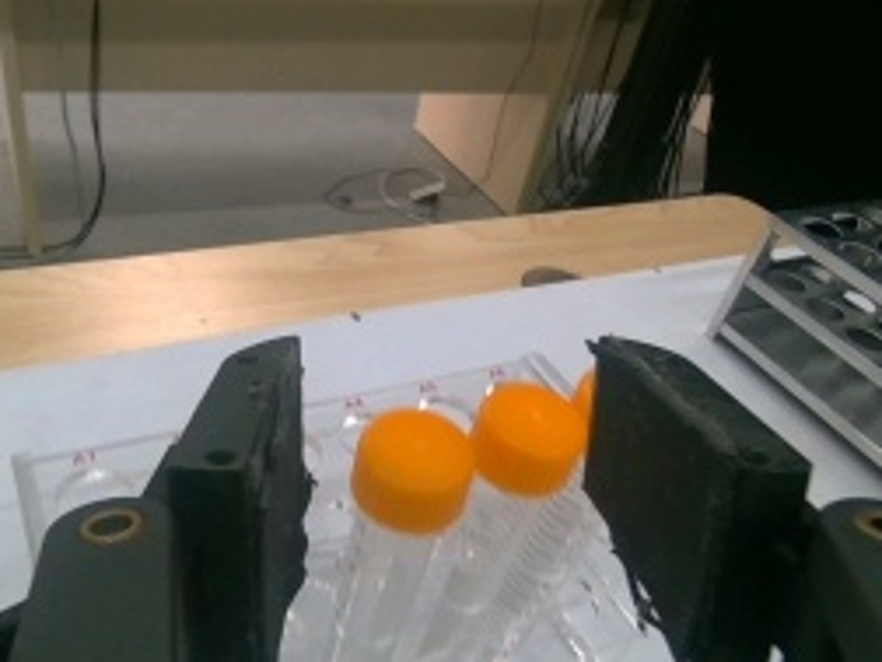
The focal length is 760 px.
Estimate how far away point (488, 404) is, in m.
0.145
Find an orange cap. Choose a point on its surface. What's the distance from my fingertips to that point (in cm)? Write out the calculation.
Where the fingertips would meet: pixel (437, 402), depth ≈ 11.2 cm
Orange cap: pixel (414, 453), depth ≈ 13.0 cm
Ahead = object depth - fingertip depth = 13.0 - 11.2 = 1.8 cm
Right of the fingertips ≈ -0.2 cm
Down from the fingertips ≈ 0.9 cm
Total distance = √(ahead² + right² + down²) = √(1.8² + (-0.2)² + 0.9²) = 2.0 cm
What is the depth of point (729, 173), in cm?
135.5
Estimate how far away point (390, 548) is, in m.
0.139
